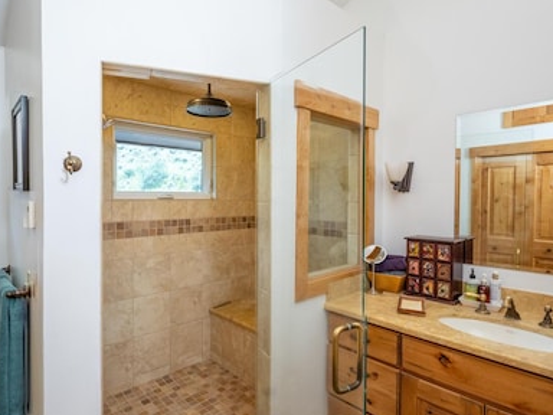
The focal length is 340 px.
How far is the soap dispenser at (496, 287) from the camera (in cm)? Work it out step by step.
Edge pixels: (495, 270), (496, 308)
Actual size ~ 20.1 cm
Apparent size = sqrt((496 - 495)**2 + (308 - 270)**2) = 38 px
Depth = focal length * actual size / apparent size = 340 * 20.1 / 38 = 179.8 cm
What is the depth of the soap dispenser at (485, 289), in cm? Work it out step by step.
Edge pixels: (485, 276), (485, 302)
Actual size ~ 13.7 cm
Apparent size = 302 - 276 = 26 px
Depth = focal length * actual size / apparent size = 340 * 13.7 / 26 = 179.2 cm
